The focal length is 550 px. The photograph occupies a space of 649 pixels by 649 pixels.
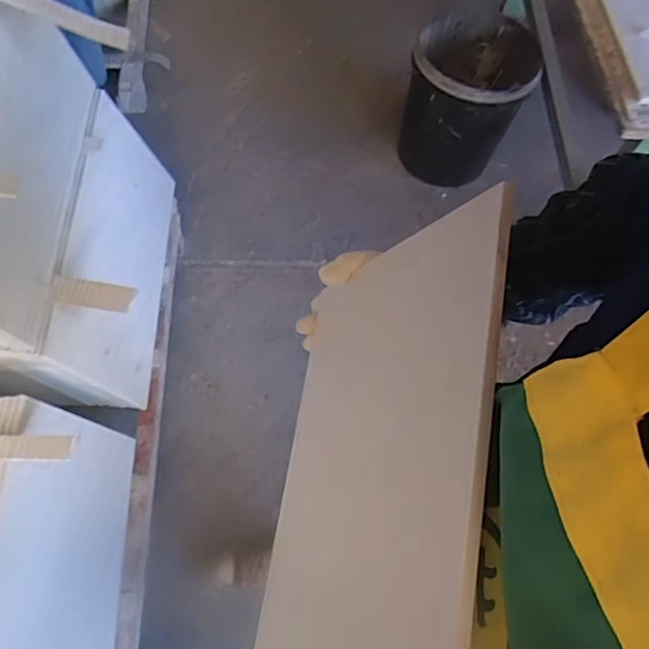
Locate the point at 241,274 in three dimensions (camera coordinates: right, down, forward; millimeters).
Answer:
(-229, -138, 1501)

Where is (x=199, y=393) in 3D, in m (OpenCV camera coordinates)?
(-0.309, 0.171, 1.338)

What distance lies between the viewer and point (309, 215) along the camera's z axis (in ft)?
5.129

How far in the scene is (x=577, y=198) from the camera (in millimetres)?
433

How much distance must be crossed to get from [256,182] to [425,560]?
1.289 meters

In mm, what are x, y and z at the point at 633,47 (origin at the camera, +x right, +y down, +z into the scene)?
(430, -386, 780)

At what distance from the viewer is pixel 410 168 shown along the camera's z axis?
5.342ft

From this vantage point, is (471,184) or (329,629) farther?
(471,184)

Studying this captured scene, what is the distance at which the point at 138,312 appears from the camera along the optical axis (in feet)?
3.865

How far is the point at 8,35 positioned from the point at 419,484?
90.7 centimetres

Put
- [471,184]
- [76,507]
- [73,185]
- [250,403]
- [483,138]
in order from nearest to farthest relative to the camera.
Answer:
[76,507] < [73,185] < [250,403] < [483,138] < [471,184]

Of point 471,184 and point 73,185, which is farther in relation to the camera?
point 471,184

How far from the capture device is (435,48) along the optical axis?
5.026 ft

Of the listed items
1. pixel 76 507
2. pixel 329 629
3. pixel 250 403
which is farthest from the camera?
pixel 250 403

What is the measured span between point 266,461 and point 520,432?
1002 millimetres

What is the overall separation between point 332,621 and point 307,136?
1438 mm

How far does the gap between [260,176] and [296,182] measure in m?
0.106

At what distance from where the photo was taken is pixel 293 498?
548 mm

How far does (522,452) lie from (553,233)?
233 millimetres

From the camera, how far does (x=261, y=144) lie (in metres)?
1.628

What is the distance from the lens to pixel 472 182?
5.498 ft

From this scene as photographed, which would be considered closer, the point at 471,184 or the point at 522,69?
the point at 522,69

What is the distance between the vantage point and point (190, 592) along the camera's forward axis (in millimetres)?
1029
